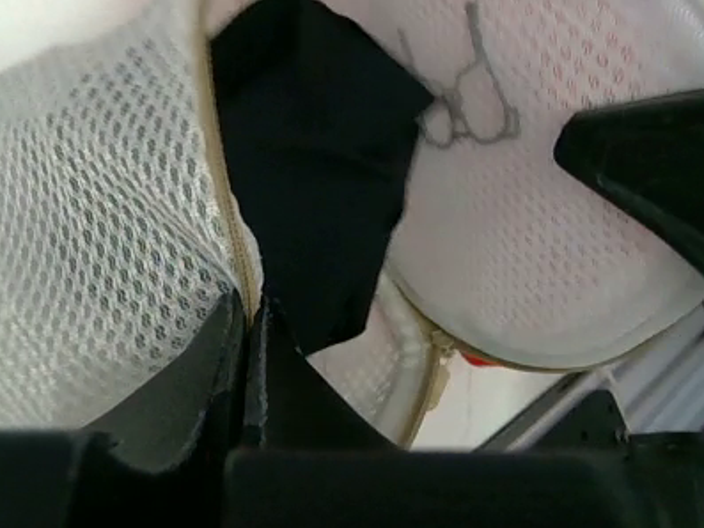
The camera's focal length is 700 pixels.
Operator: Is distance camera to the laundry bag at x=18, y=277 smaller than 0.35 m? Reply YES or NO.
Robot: YES
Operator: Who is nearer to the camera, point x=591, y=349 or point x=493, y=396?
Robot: point x=591, y=349
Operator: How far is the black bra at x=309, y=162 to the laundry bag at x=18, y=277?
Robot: around 0.079 m
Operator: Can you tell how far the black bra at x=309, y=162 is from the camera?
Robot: around 0.171 m
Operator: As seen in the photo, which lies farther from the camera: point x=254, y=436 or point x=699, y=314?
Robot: point x=699, y=314
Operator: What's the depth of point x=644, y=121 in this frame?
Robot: around 0.147 m
